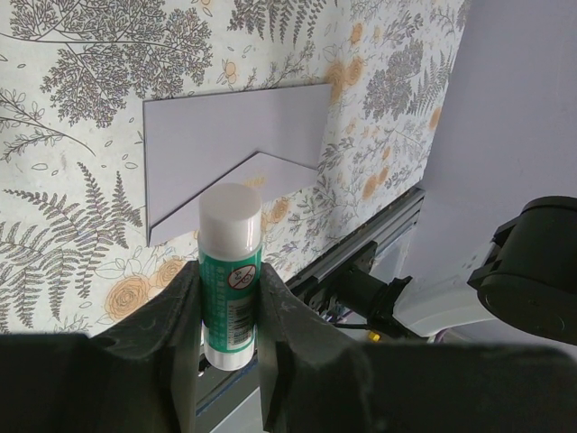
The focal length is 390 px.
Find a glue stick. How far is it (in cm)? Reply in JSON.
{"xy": [228, 202], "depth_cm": 10.9}
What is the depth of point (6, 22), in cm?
18.1
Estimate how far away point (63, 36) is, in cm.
20.0
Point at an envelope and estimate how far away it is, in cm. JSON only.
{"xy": [242, 137], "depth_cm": 32.7}
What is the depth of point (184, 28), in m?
0.250
